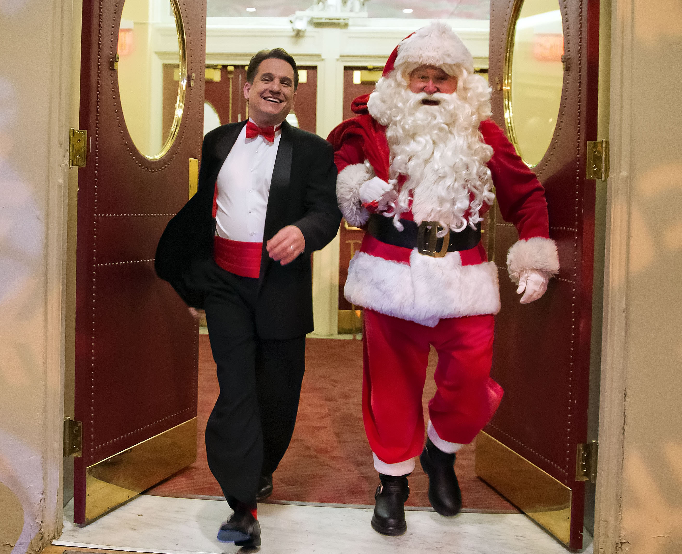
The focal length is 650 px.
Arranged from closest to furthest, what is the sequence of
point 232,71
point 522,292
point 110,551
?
point 110,551
point 522,292
point 232,71

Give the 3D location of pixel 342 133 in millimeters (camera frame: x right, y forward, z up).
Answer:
(4, 2350, 522)

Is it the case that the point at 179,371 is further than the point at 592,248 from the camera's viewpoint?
Yes

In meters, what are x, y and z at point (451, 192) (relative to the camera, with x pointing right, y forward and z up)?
(0.36, 2.10, 0.28)

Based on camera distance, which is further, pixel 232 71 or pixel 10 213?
pixel 232 71

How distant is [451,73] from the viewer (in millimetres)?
2211

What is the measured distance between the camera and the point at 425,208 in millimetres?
2094

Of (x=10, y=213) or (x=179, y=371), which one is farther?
(x=179, y=371)

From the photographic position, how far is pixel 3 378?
215cm

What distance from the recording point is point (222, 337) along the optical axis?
2.09m

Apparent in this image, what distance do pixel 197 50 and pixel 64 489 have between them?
1.90 metres

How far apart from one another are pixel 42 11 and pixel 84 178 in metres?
0.54

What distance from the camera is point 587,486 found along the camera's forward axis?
2.37m

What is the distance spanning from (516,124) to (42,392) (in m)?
2.05

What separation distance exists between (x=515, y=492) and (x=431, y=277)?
101cm

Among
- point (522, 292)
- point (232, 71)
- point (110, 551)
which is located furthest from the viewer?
point (232, 71)

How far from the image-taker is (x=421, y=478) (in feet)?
9.11

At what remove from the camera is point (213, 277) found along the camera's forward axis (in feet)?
7.13

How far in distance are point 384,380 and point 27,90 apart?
1517mm

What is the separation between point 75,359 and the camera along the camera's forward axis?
2.20m

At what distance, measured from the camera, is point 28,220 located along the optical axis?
2.12m

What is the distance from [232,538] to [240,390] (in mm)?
453

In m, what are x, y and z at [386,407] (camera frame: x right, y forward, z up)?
(0.16, 2.24, -0.45)
